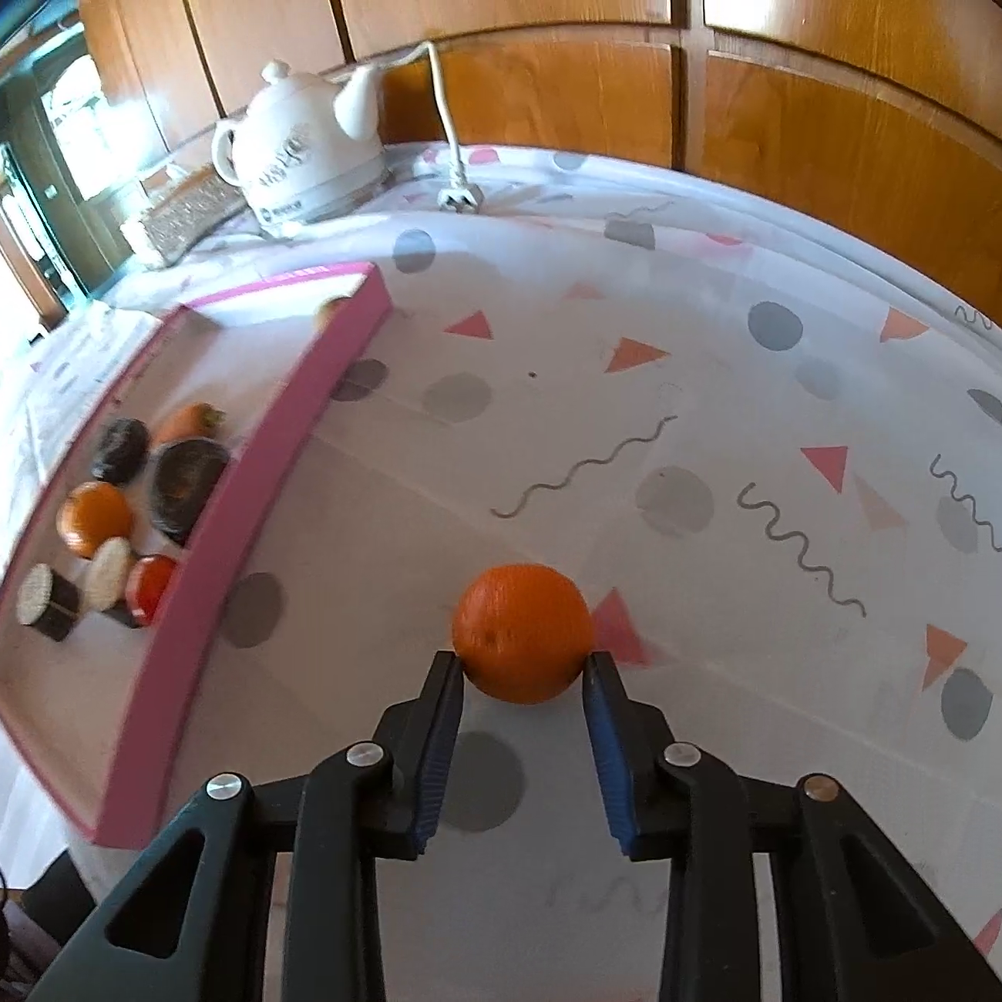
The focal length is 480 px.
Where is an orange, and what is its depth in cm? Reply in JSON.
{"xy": [521, 627], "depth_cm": 11.5}
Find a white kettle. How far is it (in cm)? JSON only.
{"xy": [302, 179], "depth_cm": 31.1}
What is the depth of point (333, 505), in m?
0.181
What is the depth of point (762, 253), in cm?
19.9
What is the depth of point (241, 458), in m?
0.157
